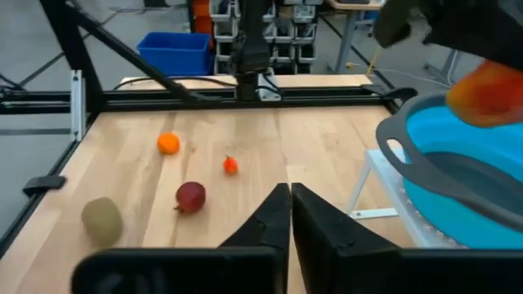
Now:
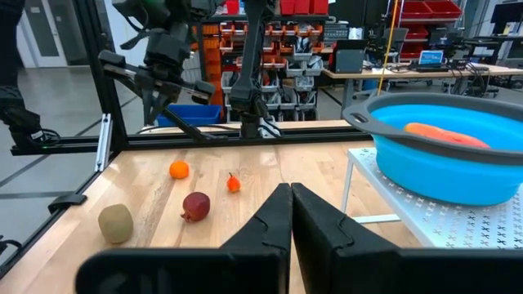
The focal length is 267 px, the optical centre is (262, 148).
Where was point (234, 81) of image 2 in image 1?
[224, 8]
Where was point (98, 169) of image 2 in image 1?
[75, 138]
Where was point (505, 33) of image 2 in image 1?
out of view
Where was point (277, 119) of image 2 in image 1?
[272, 57]
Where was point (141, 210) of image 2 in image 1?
[130, 197]
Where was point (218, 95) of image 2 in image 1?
[206, 21]
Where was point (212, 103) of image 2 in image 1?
[198, 31]
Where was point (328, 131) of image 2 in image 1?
[333, 93]
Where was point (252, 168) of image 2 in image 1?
[249, 141]
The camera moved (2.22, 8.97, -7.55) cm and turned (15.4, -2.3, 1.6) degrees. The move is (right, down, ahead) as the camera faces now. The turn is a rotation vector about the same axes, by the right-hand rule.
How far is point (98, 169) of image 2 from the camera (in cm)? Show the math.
Same point in image 1: (75, 138)
Lens distortion: small
Corrected for the turn = (75, 138) rotated by (-15.4, 2.3, -1.6) degrees = (86, 215)
Disparity in y = 215 − 169 = 46 px
Pixels from centre = 215 − 148 = 67 px
Depth = (focal length × move down − pixels from centre × move ahead) / disparity = (267 × 8.97 − 67 × (-7.55)) / 46 = (2394.99 − (-505.85)) / 46 = 2900.84 / 46 = 63.1 cm
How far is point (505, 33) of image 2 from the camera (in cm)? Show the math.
Same point in image 1: out of view, so can't triangulate
Depth by eye ≈ 426.6 cm
